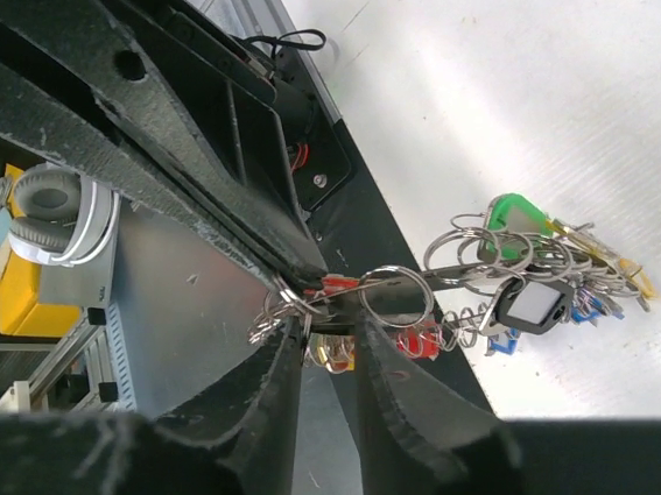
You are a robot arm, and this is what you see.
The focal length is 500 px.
viewer distance to the point at <527, 131> = 37.2 cm
the point at <562, 373> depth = 32.7 cm
shallower of the point at <268, 62> and the point at <239, 407> = the point at <239, 407>
camera-to-point at <337, 147> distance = 49.0 cm
the point at <611, 171> depth (from camera) = 32.9 cm
the point at <16, 94> depth estimate = 13.8 cm
